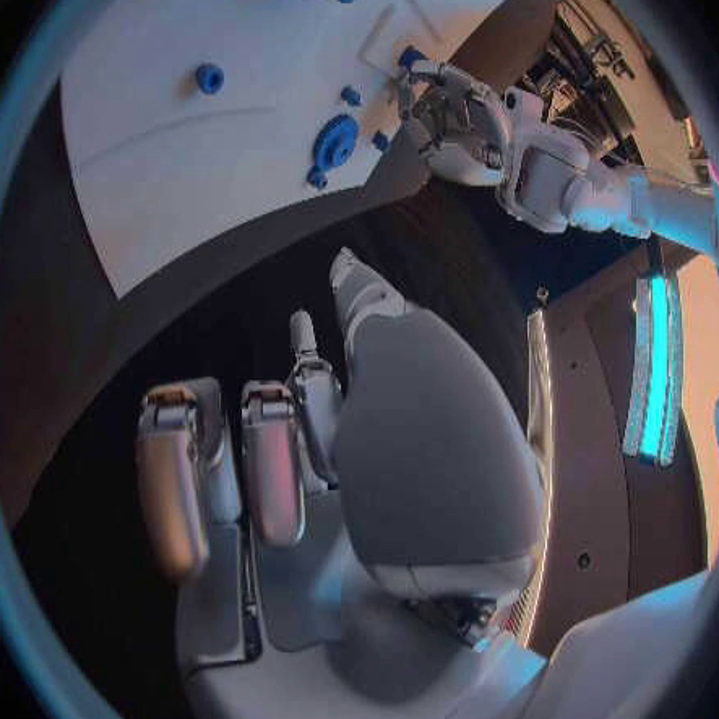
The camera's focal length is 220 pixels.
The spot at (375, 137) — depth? 251 mm.
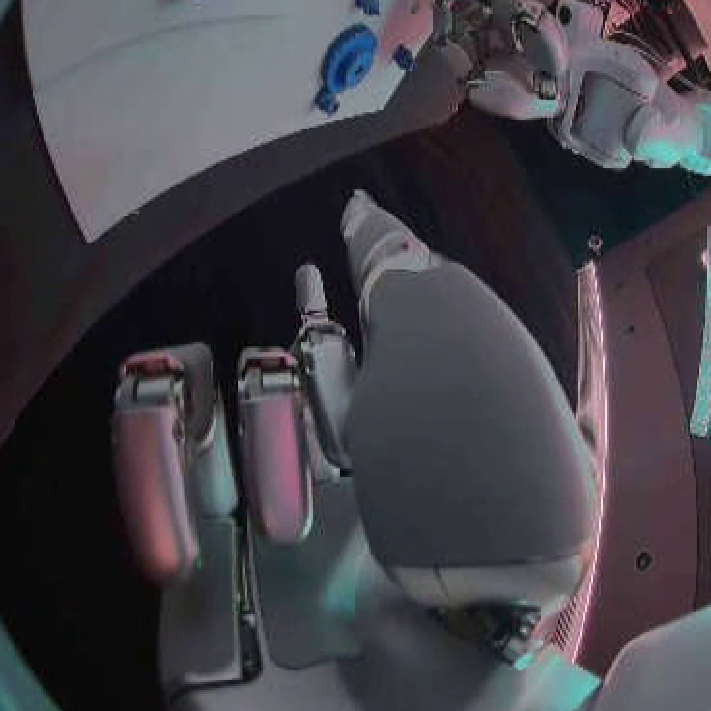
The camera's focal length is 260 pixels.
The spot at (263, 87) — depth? 157 mm.
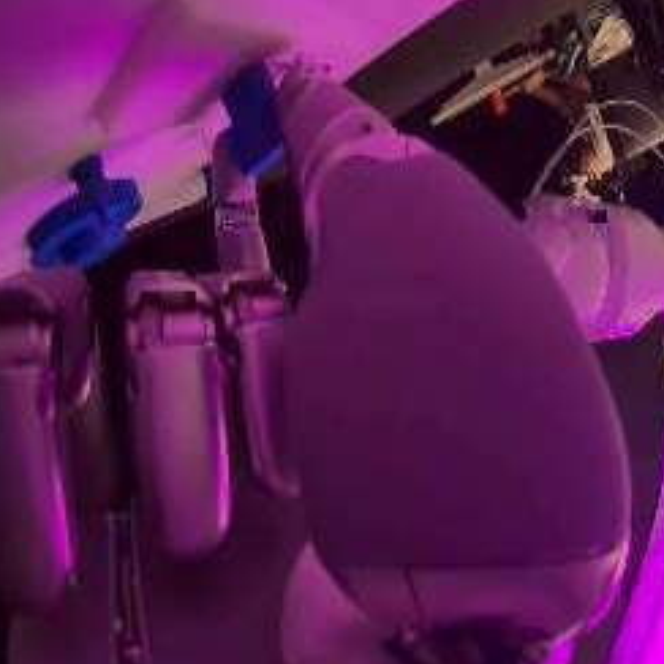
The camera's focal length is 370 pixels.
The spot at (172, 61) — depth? 82 mm.
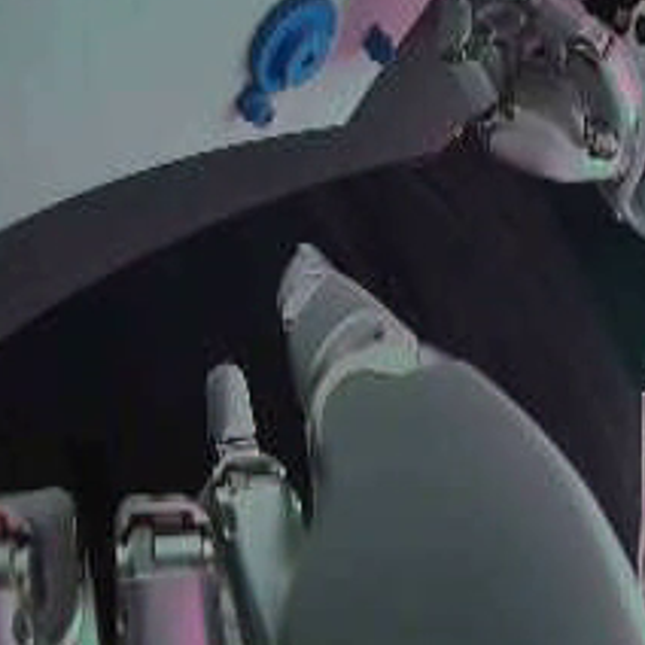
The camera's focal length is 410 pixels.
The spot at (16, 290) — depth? 227 mm.
